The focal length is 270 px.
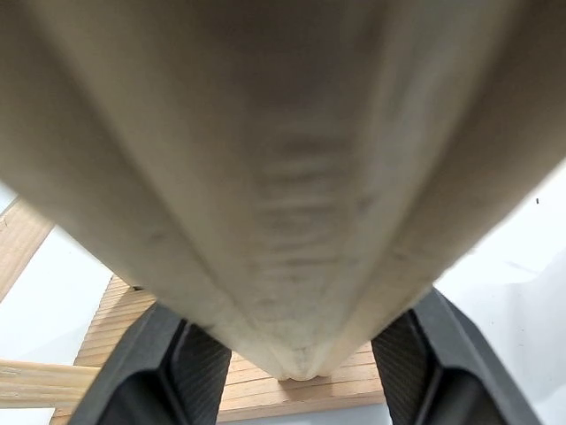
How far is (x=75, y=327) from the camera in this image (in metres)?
0.236

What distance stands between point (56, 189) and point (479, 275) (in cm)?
24.3

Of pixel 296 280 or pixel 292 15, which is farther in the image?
pixel 296 280

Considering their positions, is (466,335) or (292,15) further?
(466,335)

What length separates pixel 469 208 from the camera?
0.144 feet

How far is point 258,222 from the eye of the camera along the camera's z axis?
0.143ft

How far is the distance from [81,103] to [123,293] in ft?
0.823

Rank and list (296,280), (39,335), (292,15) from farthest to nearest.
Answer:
(39,335) → (296,280) → (292,15)

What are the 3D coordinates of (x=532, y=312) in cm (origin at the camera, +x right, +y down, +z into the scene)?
(16.2, 5.6, 18.0)

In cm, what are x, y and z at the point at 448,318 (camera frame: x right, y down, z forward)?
(3.5, 2.0, 6.1)

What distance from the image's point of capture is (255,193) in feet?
0.133

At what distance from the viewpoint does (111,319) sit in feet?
0.725

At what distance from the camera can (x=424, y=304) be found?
0.063m

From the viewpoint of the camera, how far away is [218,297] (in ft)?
0.182

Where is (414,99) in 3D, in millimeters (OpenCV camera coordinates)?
(16, -17, 35)

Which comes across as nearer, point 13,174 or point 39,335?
point 13,174

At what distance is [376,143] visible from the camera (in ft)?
0.122

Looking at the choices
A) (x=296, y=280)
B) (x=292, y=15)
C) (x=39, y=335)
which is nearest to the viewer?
(x=292, y=15)

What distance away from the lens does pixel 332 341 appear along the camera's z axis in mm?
70

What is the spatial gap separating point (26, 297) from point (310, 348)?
0.338 metres

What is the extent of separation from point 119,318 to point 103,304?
0.126ft

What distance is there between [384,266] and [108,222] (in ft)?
0.159

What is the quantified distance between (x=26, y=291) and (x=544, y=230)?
48.3cm
